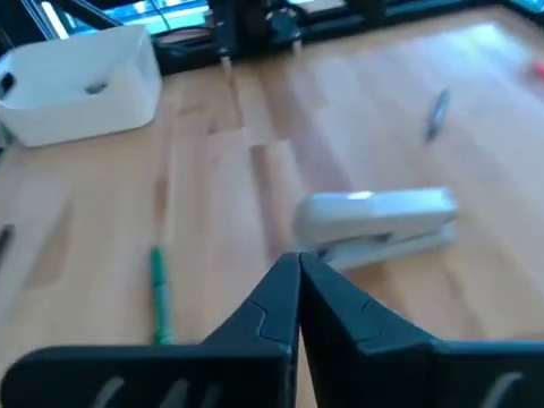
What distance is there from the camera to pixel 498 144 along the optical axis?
35.2cm

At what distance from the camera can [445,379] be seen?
36 millimetres

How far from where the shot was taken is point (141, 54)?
440 millimetres

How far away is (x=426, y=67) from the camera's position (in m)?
0.47

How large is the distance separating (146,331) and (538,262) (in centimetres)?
28.7

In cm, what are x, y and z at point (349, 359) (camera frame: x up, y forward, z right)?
(-2.6, 6.0, 1.3)

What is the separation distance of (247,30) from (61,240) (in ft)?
1.26

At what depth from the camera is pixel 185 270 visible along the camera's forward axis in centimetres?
30.1

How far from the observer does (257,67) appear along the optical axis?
530mm

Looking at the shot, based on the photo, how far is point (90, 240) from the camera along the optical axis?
0.34 meters

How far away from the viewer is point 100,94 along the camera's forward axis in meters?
0.42

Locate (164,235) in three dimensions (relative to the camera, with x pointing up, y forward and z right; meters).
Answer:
(-0.028, 0.331, -0.097)

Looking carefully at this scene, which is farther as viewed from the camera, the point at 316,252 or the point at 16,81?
the point at 16,81

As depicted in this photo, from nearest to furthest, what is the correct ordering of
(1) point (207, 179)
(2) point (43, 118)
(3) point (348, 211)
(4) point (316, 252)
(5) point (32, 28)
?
(3) point (348, 211) → (4) point (316, 252) → (1) point (207, 179) → (2) point (43, 118) → (5) point (32, 28)

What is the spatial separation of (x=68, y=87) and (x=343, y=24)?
41.7 centimetres

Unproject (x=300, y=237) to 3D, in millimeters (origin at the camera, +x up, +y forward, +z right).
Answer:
(-23, 259, 20)

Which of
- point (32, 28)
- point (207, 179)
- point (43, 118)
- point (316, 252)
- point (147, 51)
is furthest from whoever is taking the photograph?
point (32, 28)

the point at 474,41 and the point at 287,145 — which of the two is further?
the point at 474,41

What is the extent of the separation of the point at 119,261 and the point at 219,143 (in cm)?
17.1

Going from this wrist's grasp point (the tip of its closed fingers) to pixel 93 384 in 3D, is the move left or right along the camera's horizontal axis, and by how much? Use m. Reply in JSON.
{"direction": "left", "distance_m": 0.026}

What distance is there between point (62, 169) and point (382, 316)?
45.0 centimetres

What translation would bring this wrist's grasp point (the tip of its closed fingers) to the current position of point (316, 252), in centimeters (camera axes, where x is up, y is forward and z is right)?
(-1.9, 17.9, 2.6)

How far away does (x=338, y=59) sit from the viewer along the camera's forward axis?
51.4cm

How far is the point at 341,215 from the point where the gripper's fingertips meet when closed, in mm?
144

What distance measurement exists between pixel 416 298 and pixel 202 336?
153mm

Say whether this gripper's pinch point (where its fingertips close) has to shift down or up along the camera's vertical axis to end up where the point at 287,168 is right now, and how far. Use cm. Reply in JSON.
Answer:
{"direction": "up", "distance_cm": 5.5}

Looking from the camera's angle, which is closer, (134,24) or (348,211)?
(348,211)
